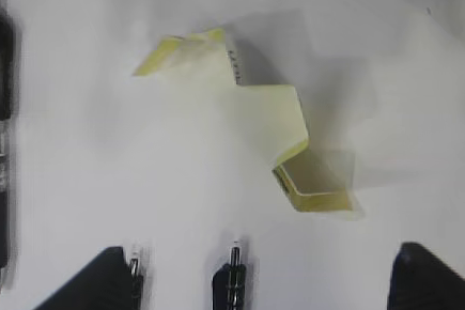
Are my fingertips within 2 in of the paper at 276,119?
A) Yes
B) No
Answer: B) No
